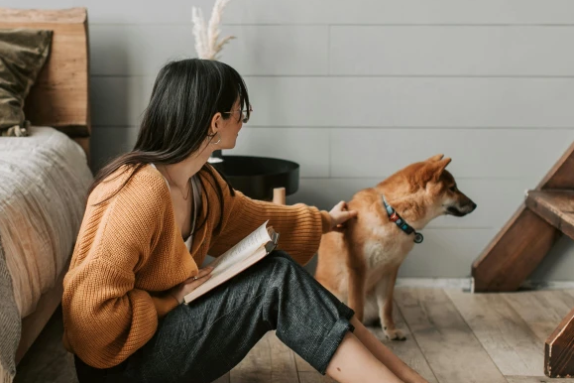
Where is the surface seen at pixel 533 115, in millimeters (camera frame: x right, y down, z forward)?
(851, -262, 2802)

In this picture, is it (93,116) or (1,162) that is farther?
(93,116)

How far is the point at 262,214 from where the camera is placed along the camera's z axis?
2.03m

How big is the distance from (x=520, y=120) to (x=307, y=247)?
3.64 feet

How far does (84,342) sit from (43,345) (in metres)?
0.66

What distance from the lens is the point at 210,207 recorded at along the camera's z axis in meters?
1.93

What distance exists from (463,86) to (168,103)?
1.36m

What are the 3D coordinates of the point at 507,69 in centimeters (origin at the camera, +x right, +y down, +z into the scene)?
(75, -41, 277)

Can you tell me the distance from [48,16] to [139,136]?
1019 mm

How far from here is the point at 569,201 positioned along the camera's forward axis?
264 cm

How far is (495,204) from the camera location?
2863 mm

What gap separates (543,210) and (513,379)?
72cm

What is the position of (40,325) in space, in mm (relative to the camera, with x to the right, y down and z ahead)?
(-647, 352, 2094)

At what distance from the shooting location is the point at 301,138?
2800 millimetres

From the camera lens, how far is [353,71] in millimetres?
2760

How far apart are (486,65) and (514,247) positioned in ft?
2.07

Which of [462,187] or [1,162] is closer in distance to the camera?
[1,162]

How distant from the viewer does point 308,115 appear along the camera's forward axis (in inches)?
110

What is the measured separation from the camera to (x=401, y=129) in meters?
2.80

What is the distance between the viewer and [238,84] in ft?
5.90

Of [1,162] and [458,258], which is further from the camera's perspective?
[458,258]
